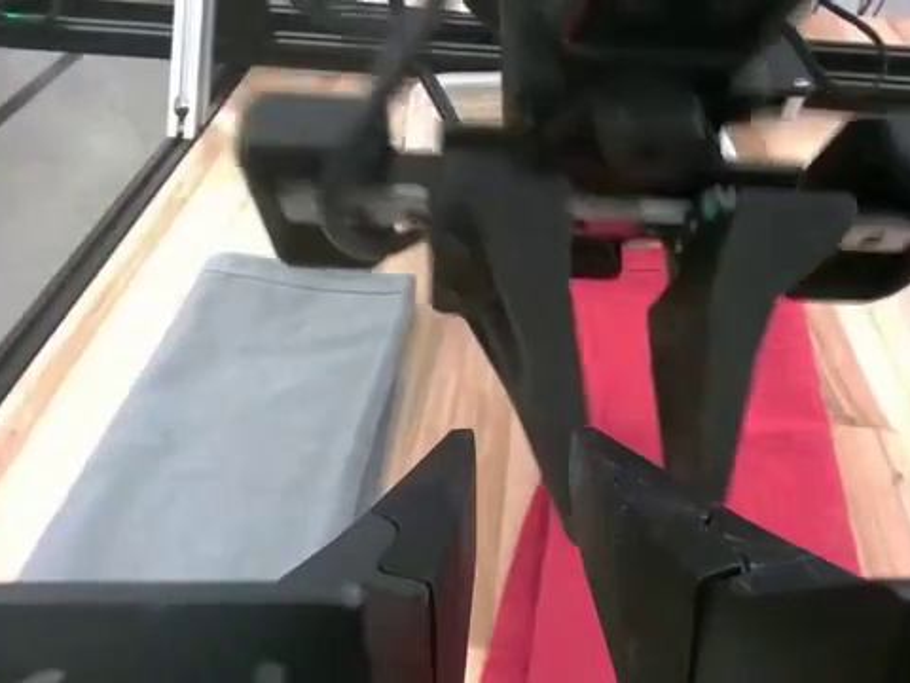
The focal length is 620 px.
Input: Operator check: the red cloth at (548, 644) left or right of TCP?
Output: right
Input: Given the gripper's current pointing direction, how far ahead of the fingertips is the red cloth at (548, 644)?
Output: 2.4 in
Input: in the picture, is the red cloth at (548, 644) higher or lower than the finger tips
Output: lower
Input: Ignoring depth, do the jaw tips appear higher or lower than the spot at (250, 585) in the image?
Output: higher
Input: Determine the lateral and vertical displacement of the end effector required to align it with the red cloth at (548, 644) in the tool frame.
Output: 0.7 in right / 4.3 in down
